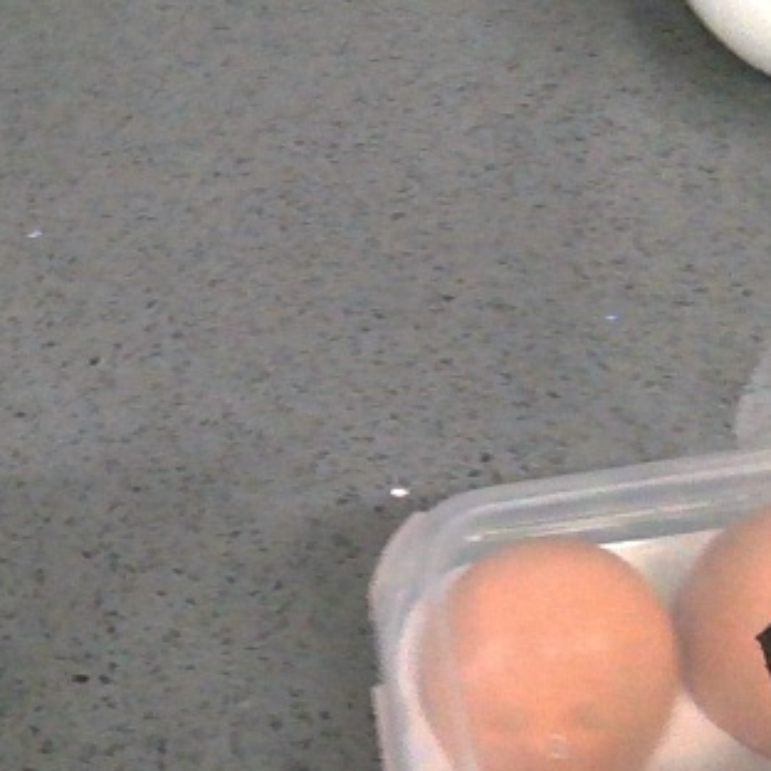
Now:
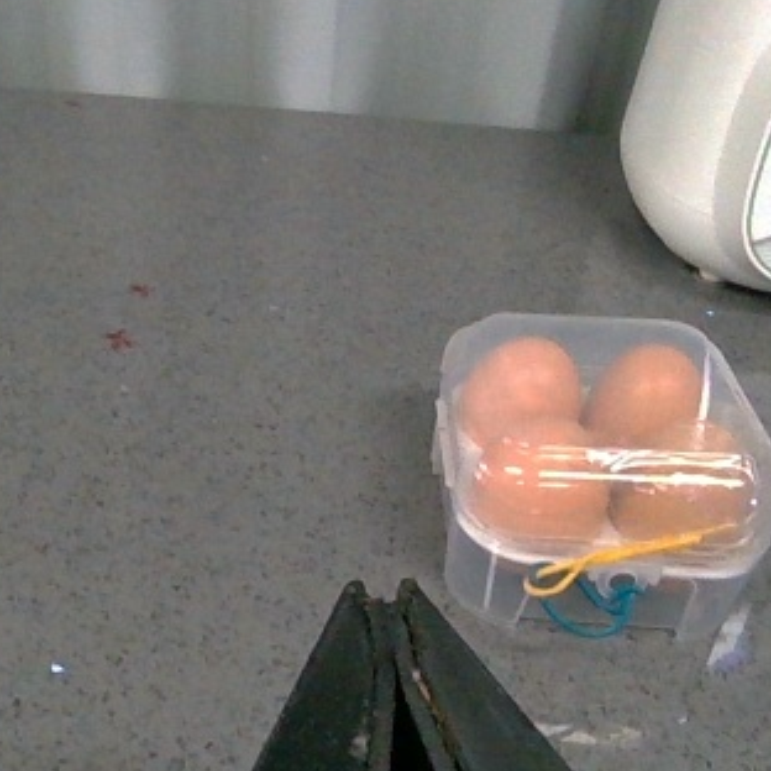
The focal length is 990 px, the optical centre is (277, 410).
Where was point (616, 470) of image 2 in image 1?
out of view
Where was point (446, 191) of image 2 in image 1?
[361, 15]
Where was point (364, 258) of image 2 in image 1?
[242, 200]
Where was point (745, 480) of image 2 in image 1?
out of view
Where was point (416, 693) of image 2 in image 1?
on the gripper
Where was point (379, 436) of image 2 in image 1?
[298, 659]
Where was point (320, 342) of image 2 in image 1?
[178, 429]
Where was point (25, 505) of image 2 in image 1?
out of view
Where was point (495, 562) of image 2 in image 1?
out of view
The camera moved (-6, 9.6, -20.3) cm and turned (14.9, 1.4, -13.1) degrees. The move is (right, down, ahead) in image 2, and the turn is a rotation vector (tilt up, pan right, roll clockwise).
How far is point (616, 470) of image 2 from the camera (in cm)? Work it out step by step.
Same point in image 1: out of view, so can't triangulate
Depth by eye ≈ 28.8 cm
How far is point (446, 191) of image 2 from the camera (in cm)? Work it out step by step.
Same point in image 1: (361, 15)
Lens distortion: small
With the camera's turn undone = (361, 15) rotated by (-14.9, -1.4, 13.1) degrees = (386, 314)
Shift in y = 314 - 191 = 123 px
Pixels from centre = 314 - 410 = -96 px
Depth = (focal length · move down - pixels from centre · move ahead) / shift = (990 · 9.6 - (-96) · (-20.3)) / 123 = (9504 - 1948.8) / 123 = 7555.2 / 123 = 61.4 cm
